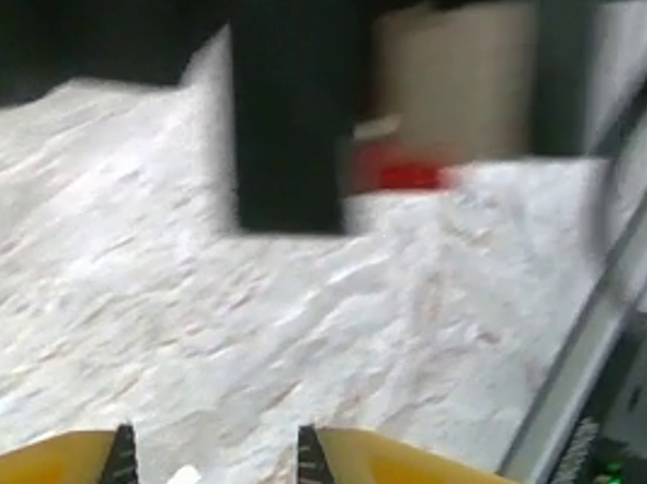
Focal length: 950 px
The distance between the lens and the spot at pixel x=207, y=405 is 20 cm.
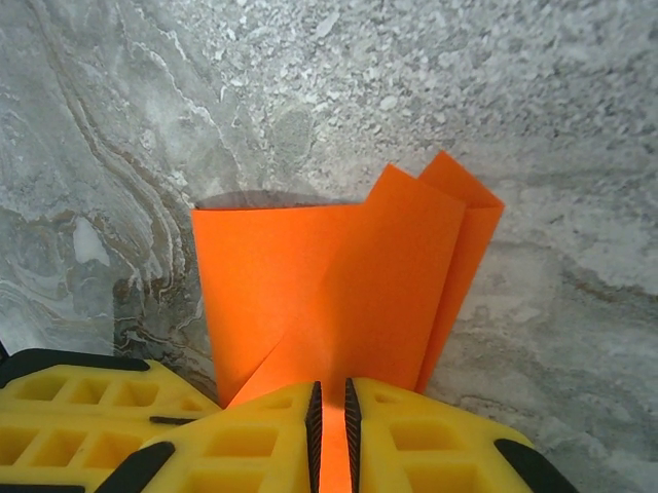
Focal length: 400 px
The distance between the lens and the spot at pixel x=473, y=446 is 6 cm.
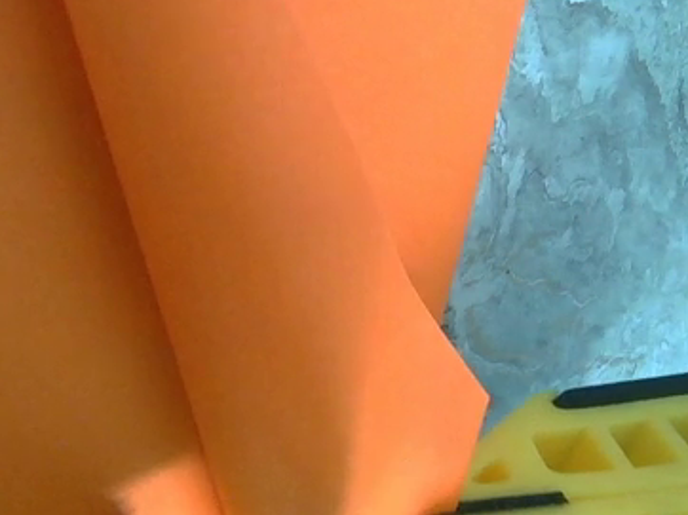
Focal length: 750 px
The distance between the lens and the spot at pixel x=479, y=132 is 13 cm.
